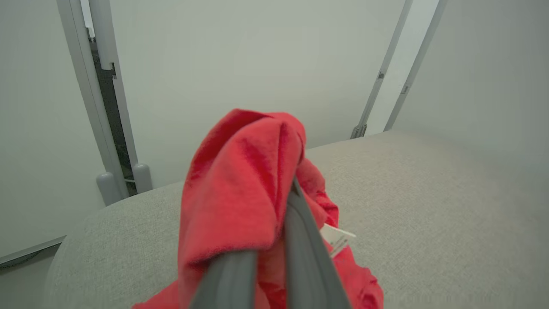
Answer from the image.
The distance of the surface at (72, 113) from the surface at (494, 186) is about 0.970 m.
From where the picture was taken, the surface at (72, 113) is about 0.412 m away.
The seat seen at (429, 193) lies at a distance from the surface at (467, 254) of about 0.134 m.
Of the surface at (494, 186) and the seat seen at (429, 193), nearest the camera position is the seat seen at (429, 193).
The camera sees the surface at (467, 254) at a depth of 0.293 m.
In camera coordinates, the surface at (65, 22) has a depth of 0.343 m.
